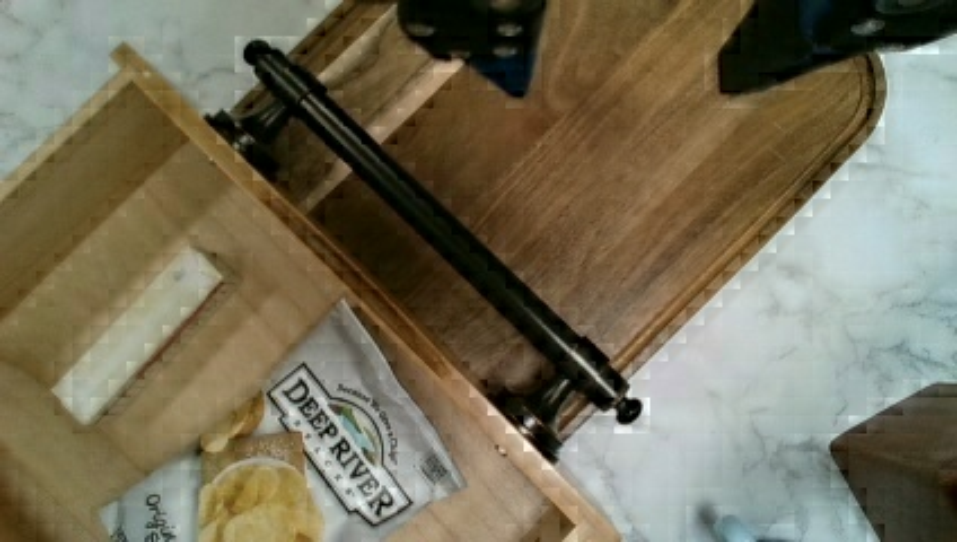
If I drew a straight line from the dark walnut board located at (x=630, y=193) to the black bar handle located at (x=441, y=226), how long would it be in inches? Roughly is fine. About 5 inches, straight-line.
Could you tell me whether the pale flat strip would fit into a gap 0.7 inches wide? Write 1 for yes and 0 for no. 0
How big is the pale flat strip along its longest side in inches? Roughly is fine. Looks like 4 inches.
